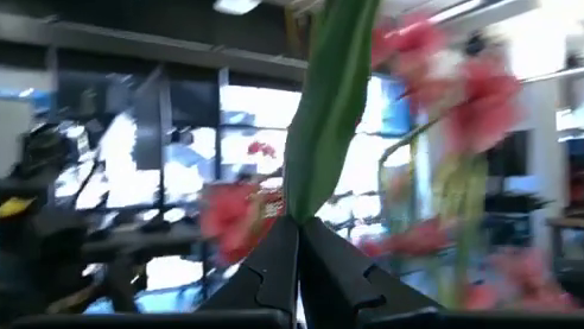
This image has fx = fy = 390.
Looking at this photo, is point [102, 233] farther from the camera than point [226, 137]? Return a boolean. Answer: False
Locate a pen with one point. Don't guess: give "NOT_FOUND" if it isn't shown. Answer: NOT_FOUND
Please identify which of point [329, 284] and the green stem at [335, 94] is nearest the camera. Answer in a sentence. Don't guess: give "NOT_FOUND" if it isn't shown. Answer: Point [329, 284] is the nearer one.
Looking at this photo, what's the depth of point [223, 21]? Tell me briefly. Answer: Maybe 356 cm.
